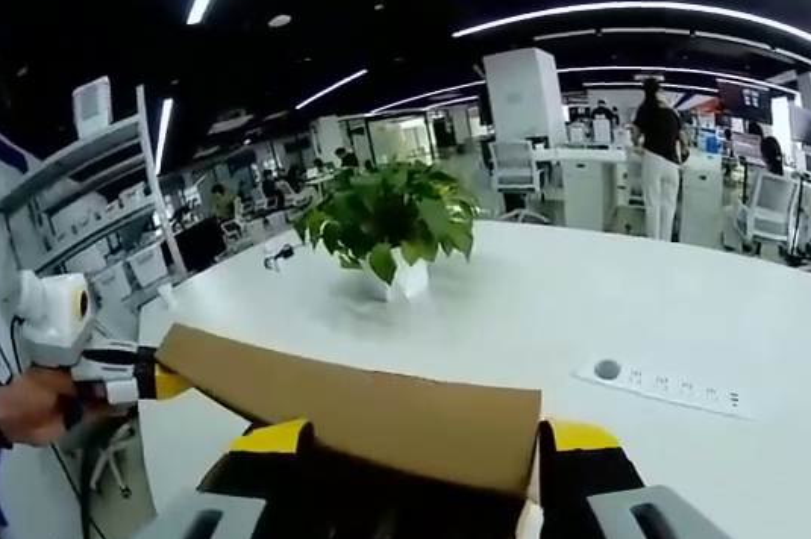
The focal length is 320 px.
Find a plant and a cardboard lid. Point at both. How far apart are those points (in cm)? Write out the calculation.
Plant: pixel (411, 208), depth ≈ 56.3 cm
Cardboard lid: pixel (455, 433), depth ≈ 10.0 cm
Difference in the image plane ≈ 19.2 cm
Depth difference = 56.3 - 10.0 = 46.3 cm
Distance = sqrt(difference in the image plane^2 + depth difference^2) = sqrt(19.2^2 + 46.3^2) = 50.1 cm
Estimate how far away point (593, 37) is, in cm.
332.4
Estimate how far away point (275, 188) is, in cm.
538.0
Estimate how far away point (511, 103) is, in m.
4.649
